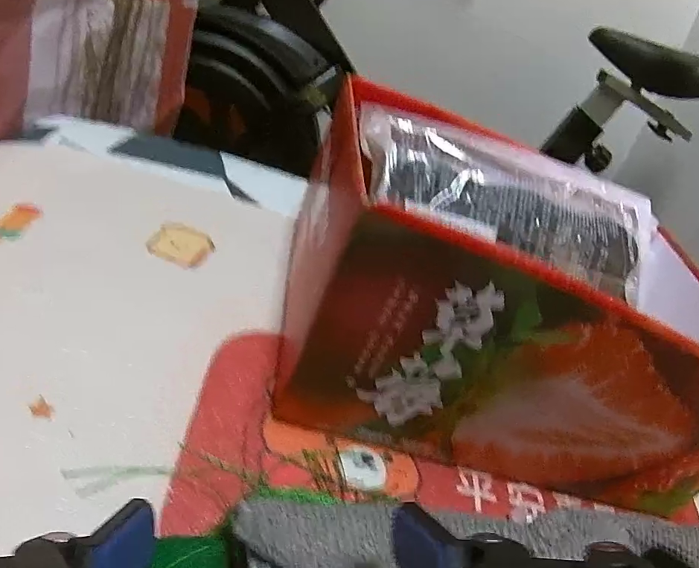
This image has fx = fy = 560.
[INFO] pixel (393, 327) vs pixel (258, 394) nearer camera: pixel (393, 327)
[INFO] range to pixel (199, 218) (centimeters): 39.6
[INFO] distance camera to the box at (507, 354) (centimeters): 24.2
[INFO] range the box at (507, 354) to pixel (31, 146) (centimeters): 40.4
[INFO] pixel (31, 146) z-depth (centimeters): 40.8
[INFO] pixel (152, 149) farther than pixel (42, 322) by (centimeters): 21.8
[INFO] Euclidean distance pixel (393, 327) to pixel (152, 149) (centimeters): 34.3
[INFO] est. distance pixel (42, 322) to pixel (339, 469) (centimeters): 17.3
